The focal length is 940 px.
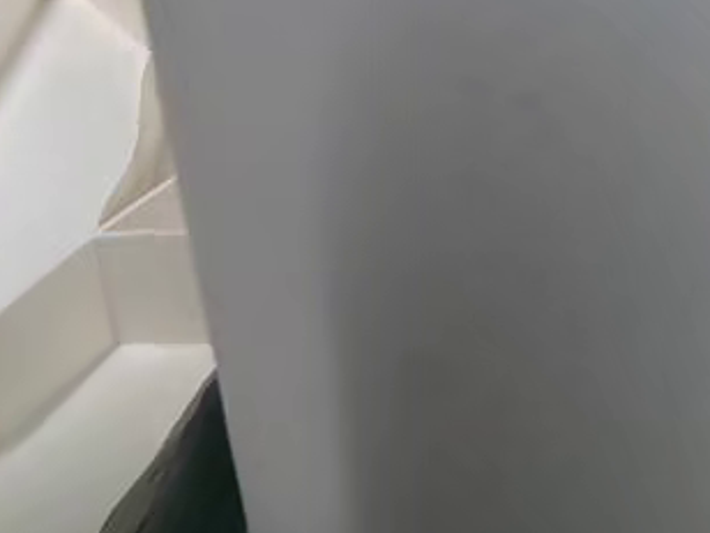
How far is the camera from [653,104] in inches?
1.93

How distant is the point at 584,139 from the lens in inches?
1.98

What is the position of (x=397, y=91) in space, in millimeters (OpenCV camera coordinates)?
(2, -10, 51)

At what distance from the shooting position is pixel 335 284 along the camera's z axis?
0.184 feet

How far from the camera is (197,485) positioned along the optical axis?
0.068 m

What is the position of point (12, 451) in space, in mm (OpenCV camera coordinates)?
(-79, 43, 230)

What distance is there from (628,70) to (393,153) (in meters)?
0.014

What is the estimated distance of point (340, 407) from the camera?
0.058m

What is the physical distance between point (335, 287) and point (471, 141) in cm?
1.2

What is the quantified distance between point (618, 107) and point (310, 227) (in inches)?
0.75

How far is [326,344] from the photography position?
57 mm

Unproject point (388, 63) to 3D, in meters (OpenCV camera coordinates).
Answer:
(0.002, -0.011, 0.051)

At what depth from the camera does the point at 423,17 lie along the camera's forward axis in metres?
0.049

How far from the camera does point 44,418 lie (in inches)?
9.41

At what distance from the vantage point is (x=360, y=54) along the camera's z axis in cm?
5.1
